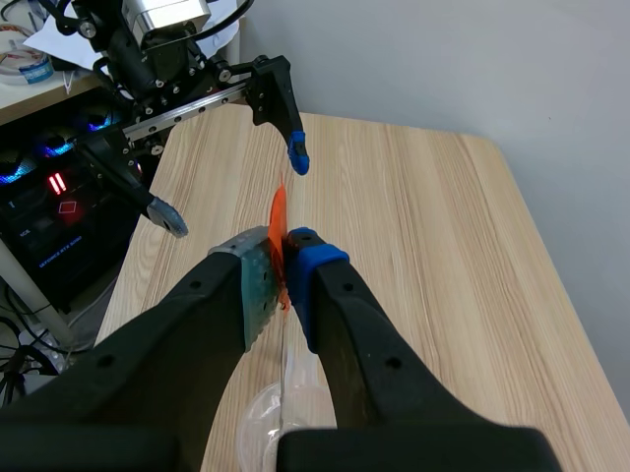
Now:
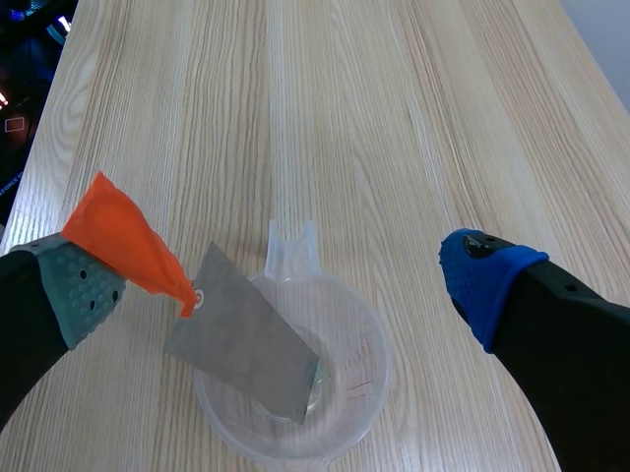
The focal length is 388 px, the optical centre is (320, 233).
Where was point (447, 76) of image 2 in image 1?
[422, 231]
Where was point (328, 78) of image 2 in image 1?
[335, 227]
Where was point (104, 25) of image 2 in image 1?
[179, 174]
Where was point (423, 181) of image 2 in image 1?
[397, 314]
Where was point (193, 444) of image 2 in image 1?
out of view
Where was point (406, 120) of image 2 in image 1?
[389, 264]
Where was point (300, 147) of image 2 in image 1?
hidden
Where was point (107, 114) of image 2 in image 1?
[176, 244]
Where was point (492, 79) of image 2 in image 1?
[456, 235]
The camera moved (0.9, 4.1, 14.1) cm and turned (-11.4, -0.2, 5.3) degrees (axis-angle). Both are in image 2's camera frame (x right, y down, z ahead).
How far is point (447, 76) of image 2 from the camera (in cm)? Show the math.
In image 1: (422, 231)
Lens distortion: small
Without the rotation = (422, 231) rotated by (11.4, 0.2, -5.3) degrees = (422, 143)
Shift in y = 143 - 76 = 67 px
Pixels from centre = 143 - 233 = -90 px
Depth = (focal length * move down - pixels from centre * move ahead) / shift = (388 * 4.1 - (-90) * 14.1) / 67 = (1590.8 - (-1269)) / 67 = 2859.8 / 67 = 42.7 cm
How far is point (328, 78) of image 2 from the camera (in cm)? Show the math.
In image 1: (335, 227)
Lens distortion: small
Without the rotation = (335, 227) rotated by (11.4, 0.2, -5.3) degrees = (332, 147)
Shift in y = 147 - 78 = 69 px
Pixels from centre = 147 - 233 = -86 px
Depth = (focal length * move down - pixels from centre * move ahead) / shift = (388 * 4.1 - (-86) * 14.1) / 69 = (1590.8 - (-1212.6)) / 69 = 2803.4 / 69 = 40.6 cm
